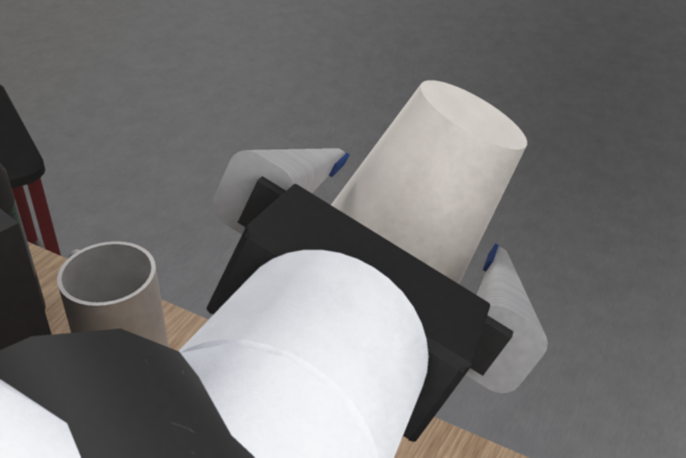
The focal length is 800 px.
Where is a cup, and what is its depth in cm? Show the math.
Position in the image: (436, 176)
Edge pixels: (381, 136), (496, 207)
Size in the image = sqrt((496 - 381)^2 + (207 - 136)^2) = 135 px
Real size: about 7.0 cm
Depth = focal length * real size / size in the image = 800 * 7.0 / 135 = 41.5 cm
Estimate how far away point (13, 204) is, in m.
0.62
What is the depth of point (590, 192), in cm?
233.4
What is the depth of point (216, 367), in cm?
20.9
